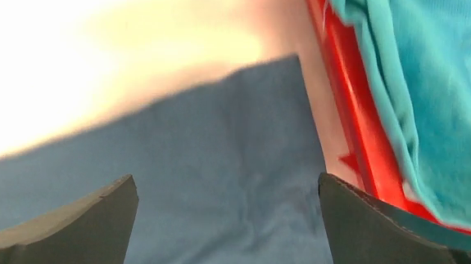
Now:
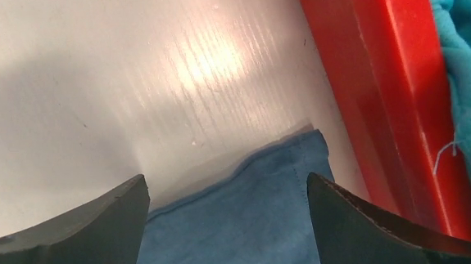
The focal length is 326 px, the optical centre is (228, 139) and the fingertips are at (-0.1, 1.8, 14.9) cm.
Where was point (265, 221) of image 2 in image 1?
[248, 126]
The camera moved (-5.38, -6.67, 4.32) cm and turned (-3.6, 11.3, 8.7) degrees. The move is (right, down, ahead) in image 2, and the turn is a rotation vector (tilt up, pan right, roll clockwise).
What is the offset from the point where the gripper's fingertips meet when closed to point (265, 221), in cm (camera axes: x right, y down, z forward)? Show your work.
In image 1: (248, 126)
Lens distortion: small
With the camera's turn undone = (248, 126) rotated by (3.6, -11.3, -8.7) degrees = (180, 107)
Disparity in y = 107 − 221 = -114 px
Pixels from centre = 107 − 139 = -32 px
Depth = (focal length × move down − pixels from centre × move ahead) / disparity = (326 × (-6.67) − (-32) × 4.32) / (-114) = (-2174.42 − (-138.24)) / (-114) = -2036.18 / (-114) = 17.9 cm
Right of the camera = (x − centre x) × depth / focal length = (265 − 228) × 17.9 / 326 = 2.0 cm
Down from the camera = (y − centre y) × depth / focal length = (221 − 139) × 17.9 / 326 = 4.5 cm
From the fingertips = (right, down, depth) − fingertips = (2.0, 4.5, 17.9) − (-0.1, 1.8, 14.9) = (2.1, 2.7, 3.0) cm
If I closed now, would that point be between the fingertips? no
